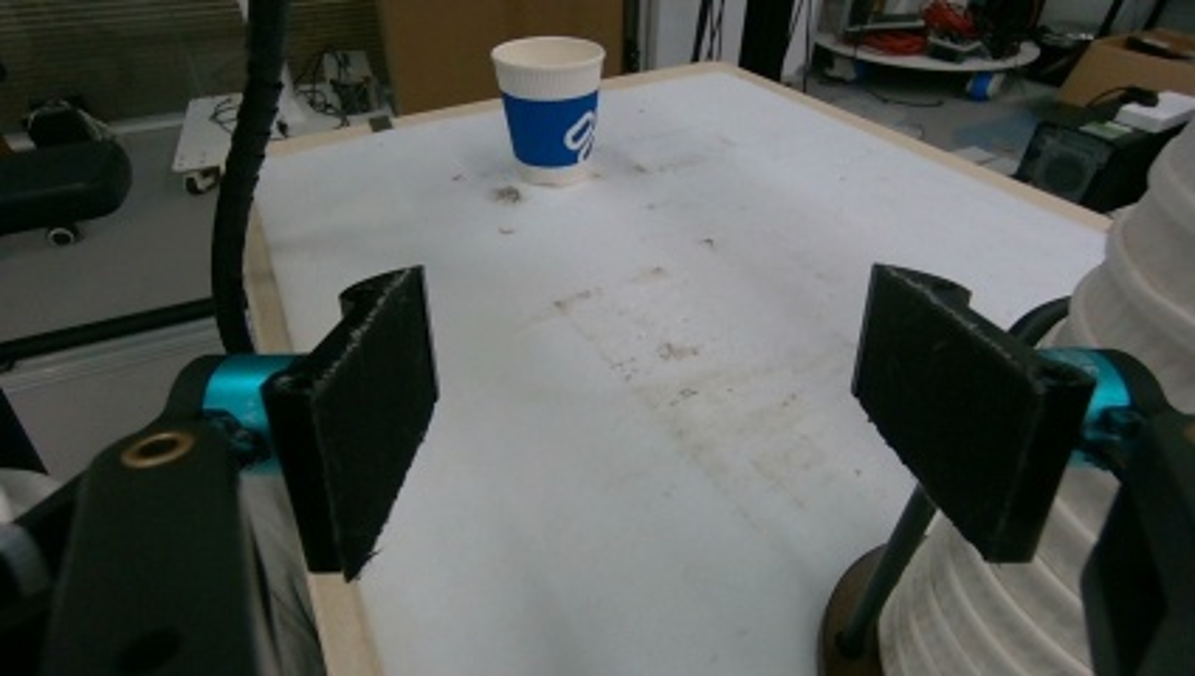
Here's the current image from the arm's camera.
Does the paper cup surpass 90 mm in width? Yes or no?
no
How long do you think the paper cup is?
110 mm
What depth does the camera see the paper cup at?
417 mm
